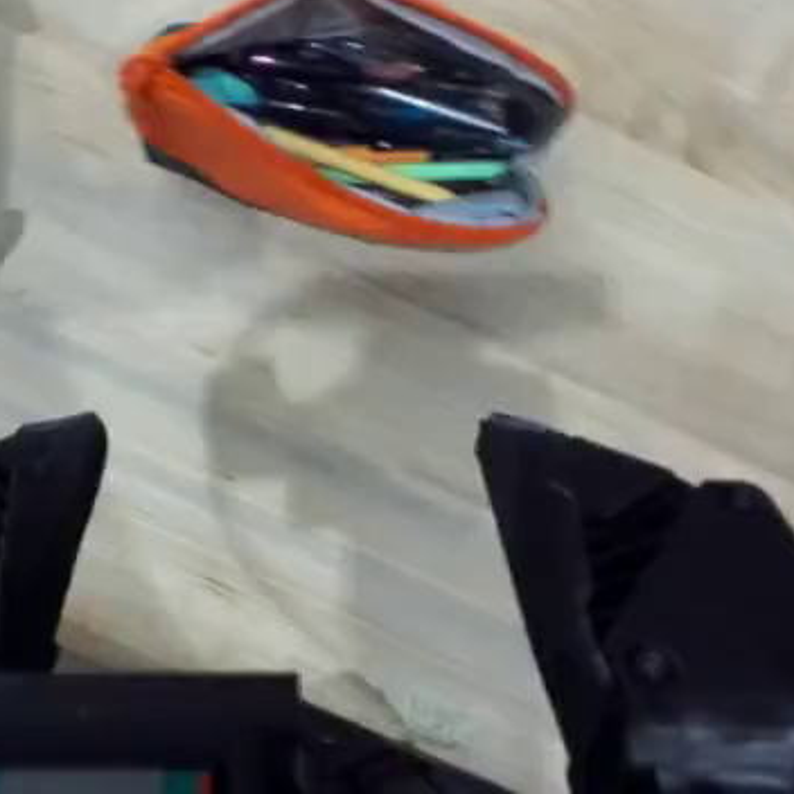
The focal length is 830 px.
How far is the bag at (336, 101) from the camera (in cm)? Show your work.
True span ≈ 20.9 cm
Opposite edges: (138, 52), (539, 152)
Apparent span = √((539 - 138)² + (152 - 52)²) = 413 px
Depth = focal length · true span / apparent span = 830 · 20.9 / 413 = 42.0 cm
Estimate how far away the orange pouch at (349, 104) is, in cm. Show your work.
True span ≈ 20.9 cm
Opposite edges: (142, 48), (536, 156)
Apparent span = √((536 - 142)² + (156 - 48)²) = 409 px
Depth = focal length · true span / apparent span = 830 · 20.9 / 409 = 42.4 cm
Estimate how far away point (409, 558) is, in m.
0.492
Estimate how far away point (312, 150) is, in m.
0.426
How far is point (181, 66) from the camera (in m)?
0.399
